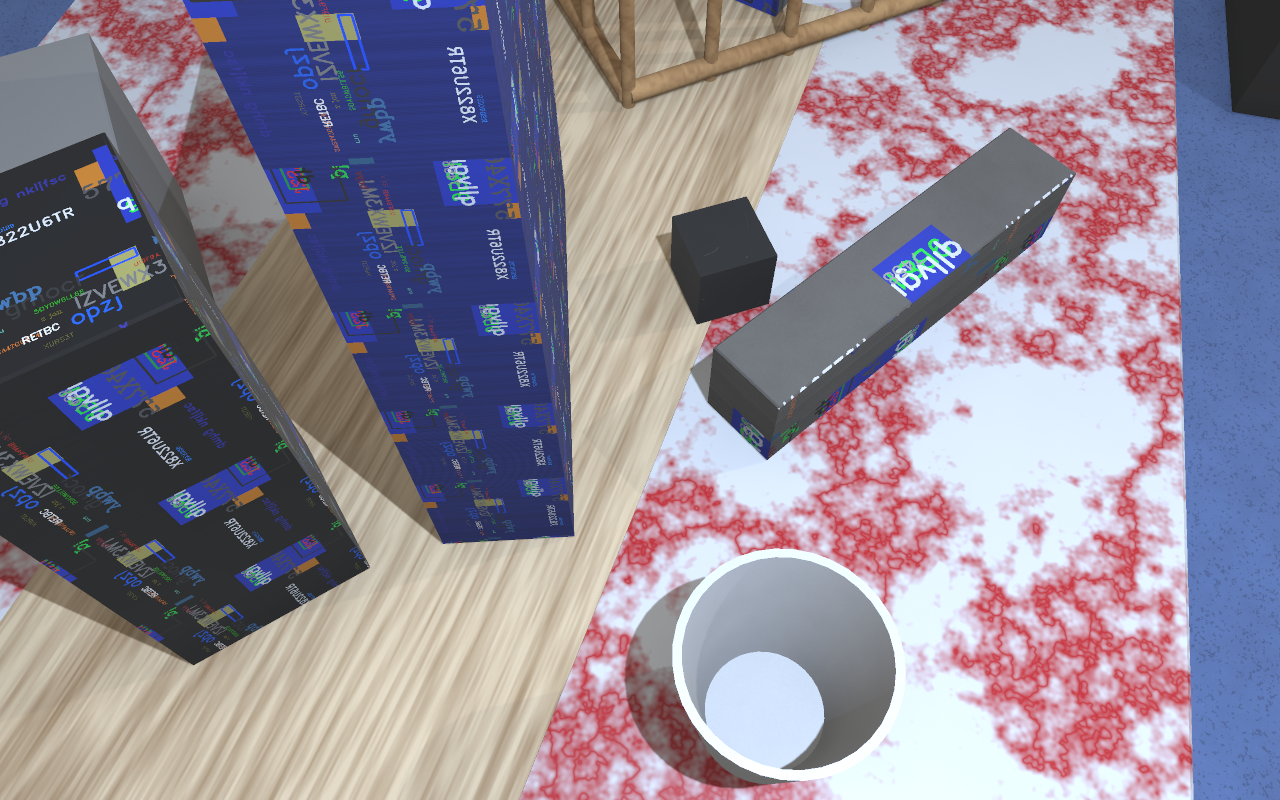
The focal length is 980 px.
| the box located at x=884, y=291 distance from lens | 16 inches |
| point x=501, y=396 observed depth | 12 inches |
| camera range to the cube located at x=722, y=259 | 17 inches |
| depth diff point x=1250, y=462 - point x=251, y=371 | 30 inches |
